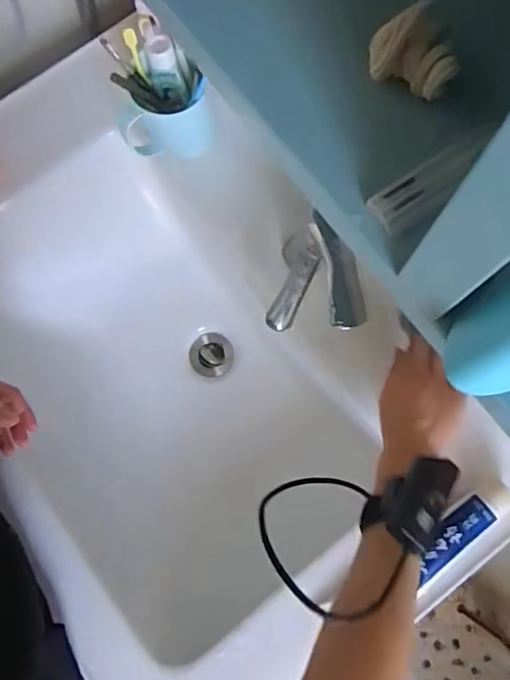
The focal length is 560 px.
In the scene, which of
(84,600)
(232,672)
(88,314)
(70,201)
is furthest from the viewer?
(88,314)

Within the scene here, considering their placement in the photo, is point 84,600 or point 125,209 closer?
point 84,600

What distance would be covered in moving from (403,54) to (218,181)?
1.647 feet

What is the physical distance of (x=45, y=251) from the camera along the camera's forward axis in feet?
2.22

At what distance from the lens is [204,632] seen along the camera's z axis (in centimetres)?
55.5

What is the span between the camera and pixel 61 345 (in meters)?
0.72

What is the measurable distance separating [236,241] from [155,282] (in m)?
0.12

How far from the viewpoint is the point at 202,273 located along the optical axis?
71.8cm

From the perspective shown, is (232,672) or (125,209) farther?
(125,209)

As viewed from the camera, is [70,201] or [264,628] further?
[70,201]

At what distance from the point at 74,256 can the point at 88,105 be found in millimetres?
177

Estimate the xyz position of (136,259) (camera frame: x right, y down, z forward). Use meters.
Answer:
(-0.149, -0.103, 0.705)

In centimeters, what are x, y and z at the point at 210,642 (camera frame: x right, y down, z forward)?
(-4.2, 29.1, 54.7)

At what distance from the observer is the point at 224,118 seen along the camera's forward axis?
0.60 m

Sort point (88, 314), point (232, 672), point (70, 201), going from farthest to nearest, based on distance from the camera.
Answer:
point (88, 314), point (70, 201), point (232, 672)

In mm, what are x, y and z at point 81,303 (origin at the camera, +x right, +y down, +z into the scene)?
(-220, -49, 716)

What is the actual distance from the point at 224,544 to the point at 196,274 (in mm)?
328

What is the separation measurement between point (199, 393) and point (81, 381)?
15.0cm

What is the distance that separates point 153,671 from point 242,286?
0.43 metres

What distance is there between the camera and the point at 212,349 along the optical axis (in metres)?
0.75

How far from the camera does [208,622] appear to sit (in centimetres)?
56.3

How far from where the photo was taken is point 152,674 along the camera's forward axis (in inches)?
21.16

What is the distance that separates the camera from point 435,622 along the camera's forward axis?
1288 millimetres
